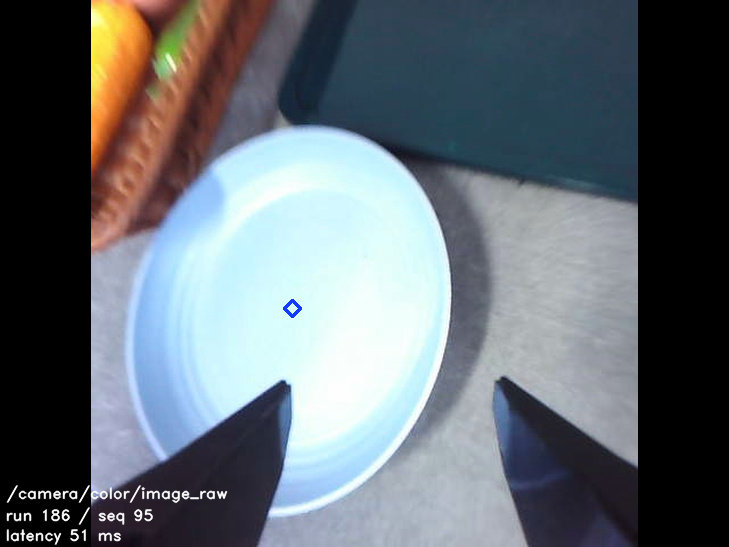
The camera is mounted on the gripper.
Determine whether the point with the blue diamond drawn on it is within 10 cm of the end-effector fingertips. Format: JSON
{"answer": false}
